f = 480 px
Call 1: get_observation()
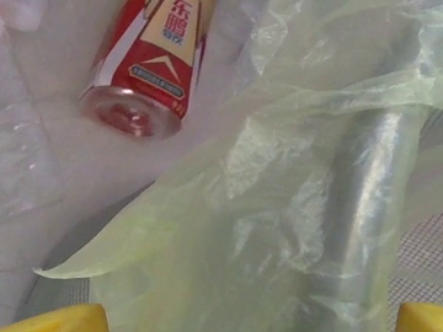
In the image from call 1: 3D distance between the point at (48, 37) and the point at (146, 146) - 10.3 centimetres
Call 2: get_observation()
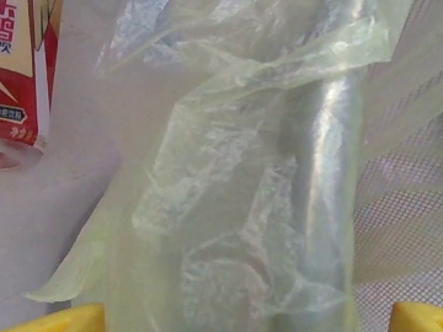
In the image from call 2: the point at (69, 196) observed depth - 31.9 centimetres
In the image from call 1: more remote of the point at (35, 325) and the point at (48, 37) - The point at (48, 37)
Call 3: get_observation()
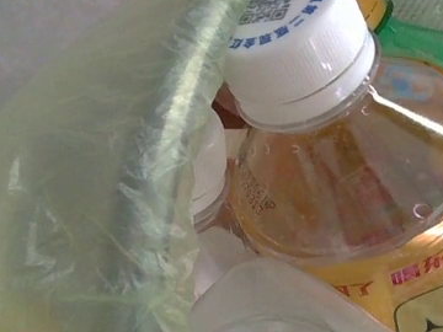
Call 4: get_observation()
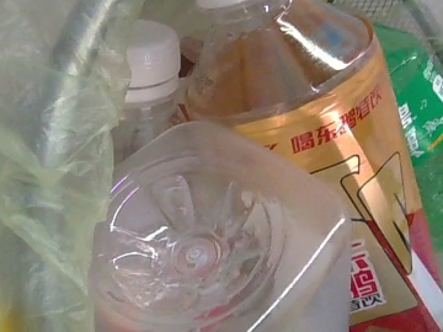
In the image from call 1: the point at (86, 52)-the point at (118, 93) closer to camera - The point at (118, 93)
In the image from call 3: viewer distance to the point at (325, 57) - 10.1 centimetres
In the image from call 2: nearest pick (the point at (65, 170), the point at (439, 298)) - The point at (439, 298)
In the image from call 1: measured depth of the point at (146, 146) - 36.6 centimetres
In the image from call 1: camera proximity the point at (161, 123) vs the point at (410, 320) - The point at (410, 320)
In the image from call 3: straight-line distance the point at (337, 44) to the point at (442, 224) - 5.3 centimetres
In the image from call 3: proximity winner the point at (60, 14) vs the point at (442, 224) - The point at (442, 224)
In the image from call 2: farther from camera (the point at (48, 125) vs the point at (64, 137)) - The point at (64, 137)
